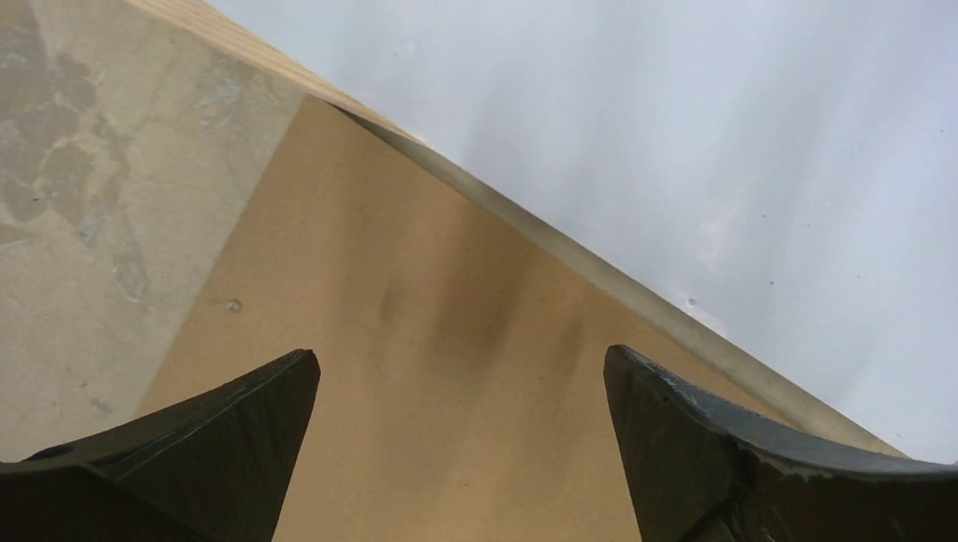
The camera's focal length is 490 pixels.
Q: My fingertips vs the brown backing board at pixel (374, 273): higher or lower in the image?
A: lower
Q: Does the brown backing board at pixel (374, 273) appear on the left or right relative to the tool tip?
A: left
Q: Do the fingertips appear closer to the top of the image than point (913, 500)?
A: yes
